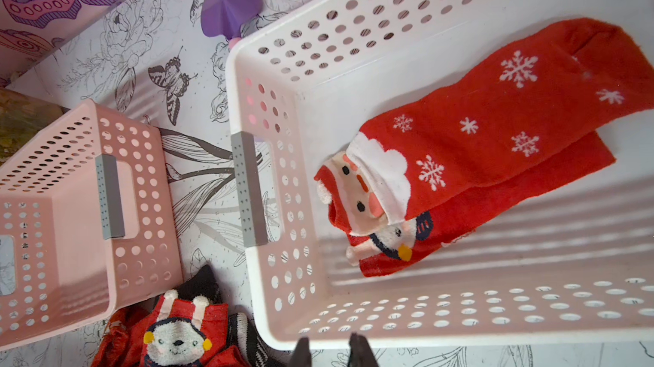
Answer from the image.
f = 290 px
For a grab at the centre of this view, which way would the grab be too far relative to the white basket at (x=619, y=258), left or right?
left
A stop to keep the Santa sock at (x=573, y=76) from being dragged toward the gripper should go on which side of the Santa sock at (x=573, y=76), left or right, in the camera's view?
left
